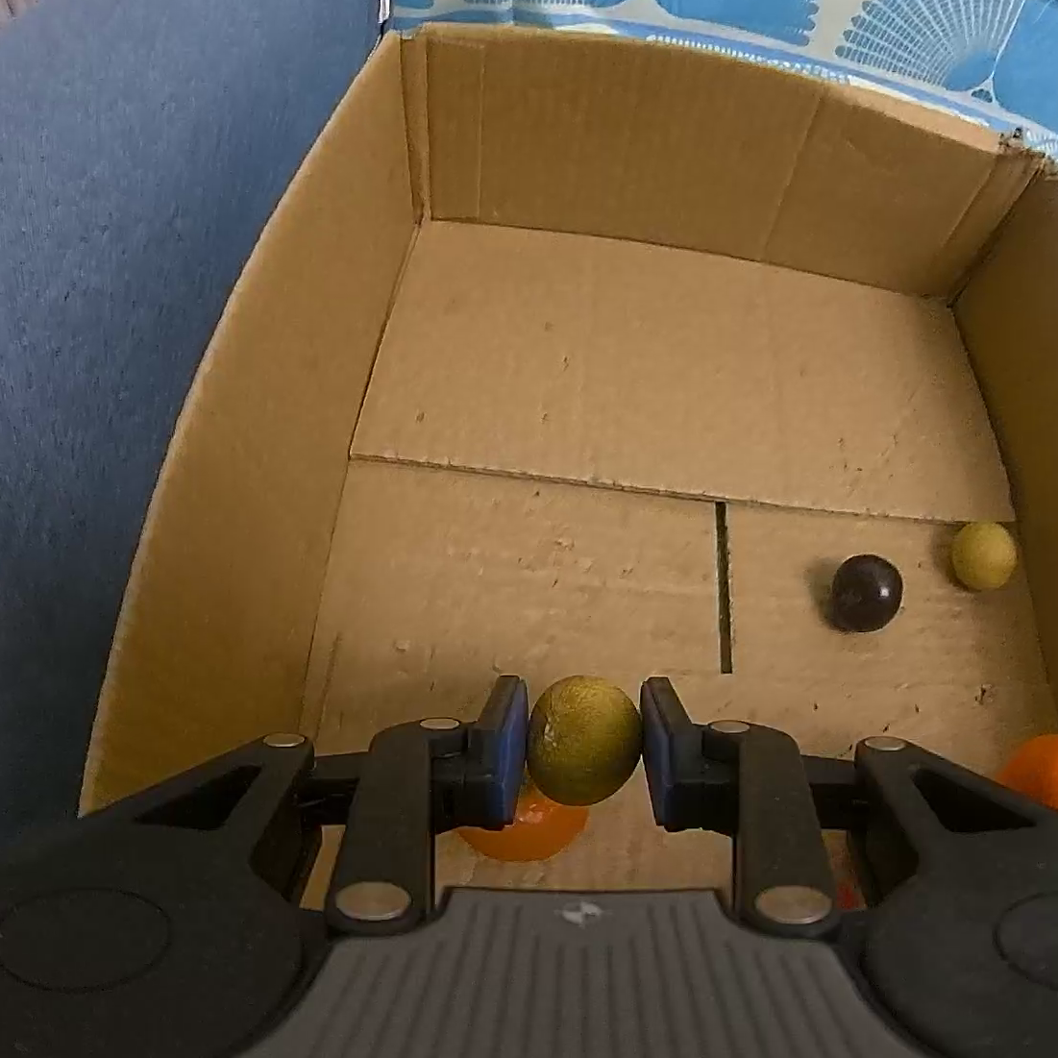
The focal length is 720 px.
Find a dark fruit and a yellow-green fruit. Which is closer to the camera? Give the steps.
Dark fruit: pixel (865, 587), depth ≈ 22.1 cm
Yellow-green fruit: pixel (582, 734), depth ≈ 12.8 cm
Compare the depths: 12.8 < 22.1
Answer: yellow-green fruit
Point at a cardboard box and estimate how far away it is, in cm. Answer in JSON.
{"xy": [587, 344], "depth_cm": 27.6}
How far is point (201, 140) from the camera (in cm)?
20.4
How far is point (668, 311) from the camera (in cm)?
28.9
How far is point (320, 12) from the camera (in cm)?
28.3
